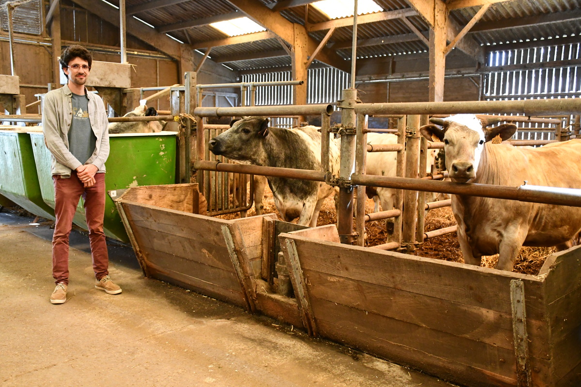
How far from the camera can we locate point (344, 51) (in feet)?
50.2

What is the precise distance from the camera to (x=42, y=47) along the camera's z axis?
15.1 meters

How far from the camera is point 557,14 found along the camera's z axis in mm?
10234

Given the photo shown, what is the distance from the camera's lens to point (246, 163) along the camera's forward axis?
14.9ft

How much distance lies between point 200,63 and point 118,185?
46.5ft

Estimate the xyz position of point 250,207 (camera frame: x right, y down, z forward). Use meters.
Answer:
(-0.45, 0.16, 5.64)

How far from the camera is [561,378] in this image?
1.96m

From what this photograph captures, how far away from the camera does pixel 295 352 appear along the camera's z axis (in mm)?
2564

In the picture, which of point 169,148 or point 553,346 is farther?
point 169,148

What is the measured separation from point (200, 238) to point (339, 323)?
1042 mm

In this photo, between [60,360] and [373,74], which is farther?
[373,74]

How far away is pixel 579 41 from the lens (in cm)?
1148

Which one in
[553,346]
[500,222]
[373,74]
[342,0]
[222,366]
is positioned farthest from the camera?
[373,74]

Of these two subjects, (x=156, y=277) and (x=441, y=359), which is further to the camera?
(x=156, y=277)

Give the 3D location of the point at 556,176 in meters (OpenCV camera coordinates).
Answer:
(1.87, -0.12, 3.52)

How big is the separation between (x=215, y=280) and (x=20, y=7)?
14916 millimetres

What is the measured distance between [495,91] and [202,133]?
440 inches

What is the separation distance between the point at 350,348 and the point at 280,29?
423 inches

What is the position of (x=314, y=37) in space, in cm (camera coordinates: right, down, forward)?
(67, -437, 1397)

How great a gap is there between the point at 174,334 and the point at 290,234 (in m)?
0.90

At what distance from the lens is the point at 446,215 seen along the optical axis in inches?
278

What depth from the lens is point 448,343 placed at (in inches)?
83.5

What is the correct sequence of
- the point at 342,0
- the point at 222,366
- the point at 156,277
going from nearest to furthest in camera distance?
the point at 222,366 < the point at 156,277 < the point at 342,0
